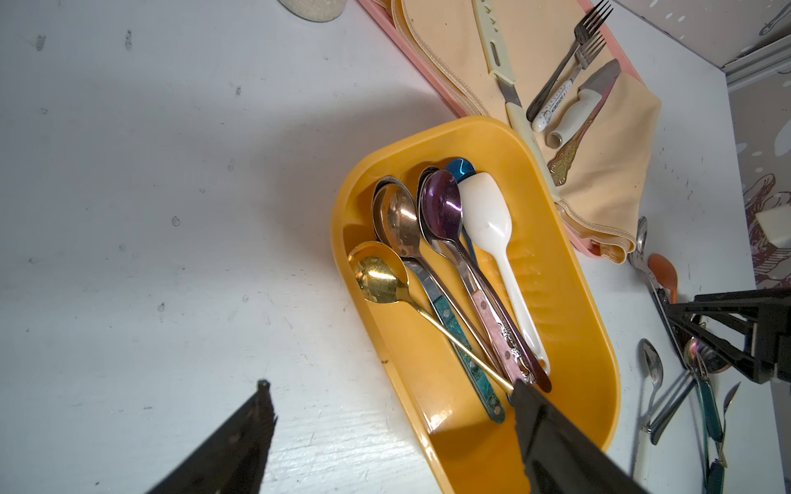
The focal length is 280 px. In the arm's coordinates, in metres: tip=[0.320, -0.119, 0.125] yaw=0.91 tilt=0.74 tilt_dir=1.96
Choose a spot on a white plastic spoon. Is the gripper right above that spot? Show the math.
White plastic spoon: pixel (484, 208)
Going straight down, the gripper lands at: (327, 341)
Error right in the image ≈ 0.120 m
Error up in the image ≈ 0.097 m
Image right, in the arm's axes = (cos(yaw), sin(yaw)) = (cos(0.91), sin(0.91)) = (0.614, 0.790)
Image up, in the arm's axes = (-sin(yaw), cos(yaw)) = (-0.790, 0.614)
Move = error right × image right + error up × image up = 0.120 × (0.614, 0.790) + 0.097 × (-0.790, 0.614) = (-0.003, 0.154) m
Goal = tip + move = (0.320, -0.119) + (-0.003, 0.154) = (0.317, 0.035) m
Length of the move = √((-0.003)² + 0.154²) = 0.154 m
Lined up (within 0.02 m)? 0.154 ≥ 0.02, so no
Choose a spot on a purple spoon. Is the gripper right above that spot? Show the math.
Purple spoon: pixel (441, 198)
Going straight down, the gripper lands at: (327, 341)
Error right in the image ≈ 0.074 m
Error up in the image ≈ 0.098 m
Image right, in the arm's axes = (cos(yaw), sin(yaw)) = (cos(0.91), sin(0.91)) = (0.614, 0.790)
Image up, in the arm's axes = (-sin(yaw), cos(yaw)) = (-0.790, 0.614)
Move = error right × image right + error up × image up = 0.074 × (0.614, 0.790) + 0.098 × (-0.790, 0.614) = (-0.032, 0.119) m
Goal = tip + move = (0.320, -0.119) + (-0.032, 0.119) = (0.288, 0.000) m
Length of the move = √((-0.032)² + 0.119²) = 0.123 m
Lined up (within 0.02 m)? 0.123 ≥ 0.02, so no
